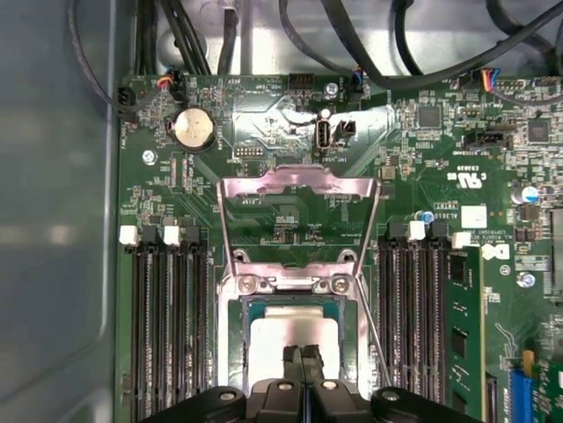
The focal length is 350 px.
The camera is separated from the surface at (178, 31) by 194 mm.
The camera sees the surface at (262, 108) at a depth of 183 mm.
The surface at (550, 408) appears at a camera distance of 156 mm.
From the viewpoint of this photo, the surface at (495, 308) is 180 mm away.
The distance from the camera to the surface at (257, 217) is 181 mm.
